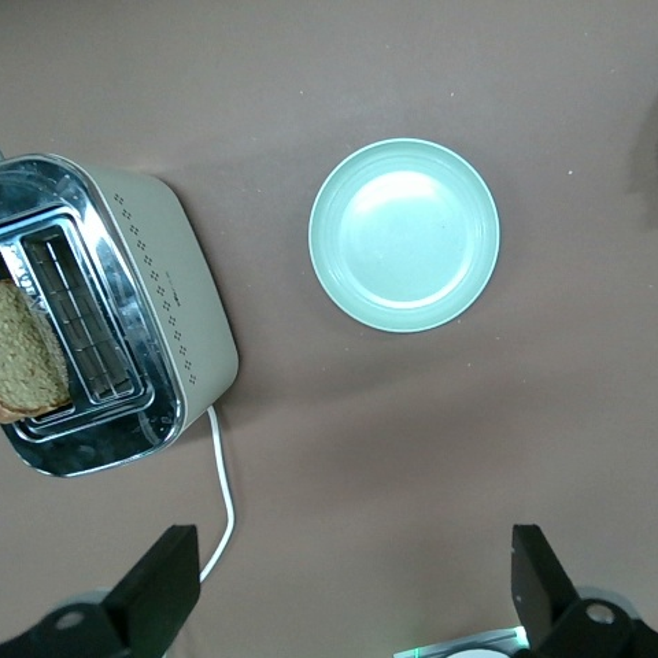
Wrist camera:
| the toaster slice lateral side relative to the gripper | Left |
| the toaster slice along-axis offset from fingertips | 23 cm |
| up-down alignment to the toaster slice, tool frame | Up 3 cm |
